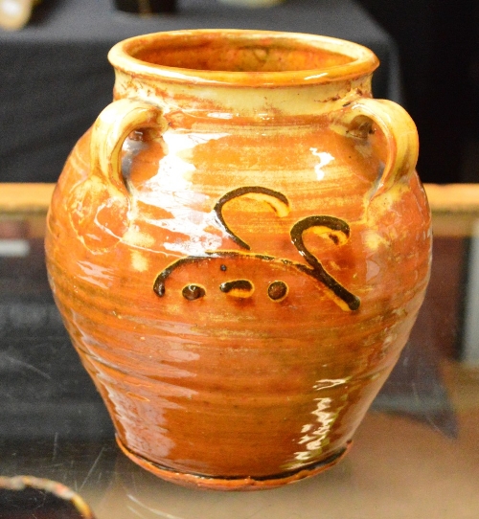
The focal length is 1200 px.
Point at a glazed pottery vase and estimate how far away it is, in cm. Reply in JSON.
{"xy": [241, 253], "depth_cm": 58.2}
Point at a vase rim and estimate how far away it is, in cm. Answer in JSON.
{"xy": [244, 78], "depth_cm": 58.3}
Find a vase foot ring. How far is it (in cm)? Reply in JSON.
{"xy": [233, 480], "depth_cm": 66.4}
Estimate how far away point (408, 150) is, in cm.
60.6
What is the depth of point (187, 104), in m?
0.595
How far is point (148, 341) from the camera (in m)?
0.603
